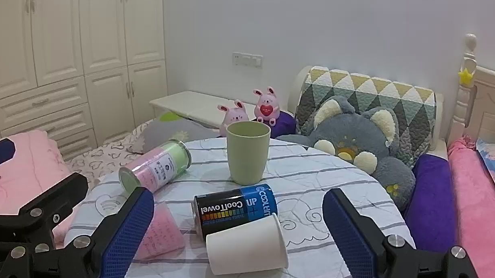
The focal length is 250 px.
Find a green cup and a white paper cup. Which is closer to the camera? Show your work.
Green cup: at (249, 137), depth ~ 41.3 cm
White paper cup: at (251, 247), depth ~ 25.4 cm
Compare the depths: 25.4 < 41.3
Answer: white paper cup
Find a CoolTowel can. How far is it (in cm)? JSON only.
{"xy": [222, 210], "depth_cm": 31.4}
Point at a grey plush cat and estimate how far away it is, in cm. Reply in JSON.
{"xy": [365, 139], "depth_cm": 88.2}
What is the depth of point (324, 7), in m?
1.163
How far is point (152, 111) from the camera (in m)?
2.230
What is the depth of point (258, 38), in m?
1.497
